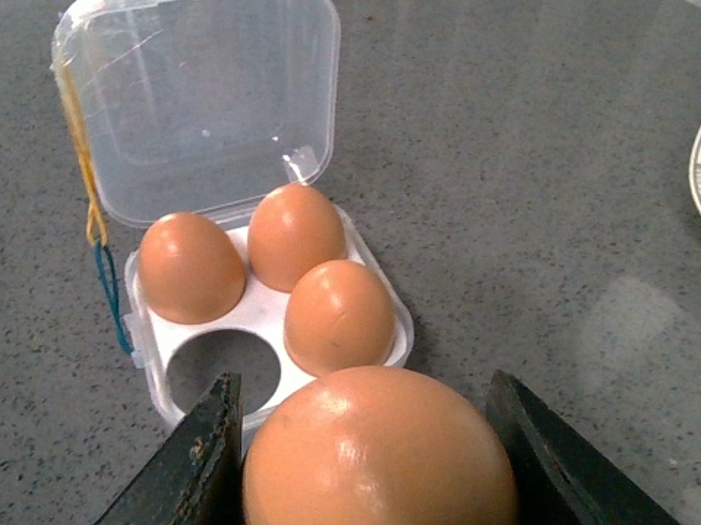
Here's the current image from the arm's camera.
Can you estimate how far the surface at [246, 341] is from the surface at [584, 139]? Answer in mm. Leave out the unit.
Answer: 278
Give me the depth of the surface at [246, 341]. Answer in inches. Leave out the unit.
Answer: 9.2
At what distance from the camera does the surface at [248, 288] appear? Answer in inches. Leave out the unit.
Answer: 9.7
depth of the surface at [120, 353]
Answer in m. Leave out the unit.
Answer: 0.254
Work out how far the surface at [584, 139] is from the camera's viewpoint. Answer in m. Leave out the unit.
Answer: 0.395
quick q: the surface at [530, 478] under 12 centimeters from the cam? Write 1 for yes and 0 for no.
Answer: 1
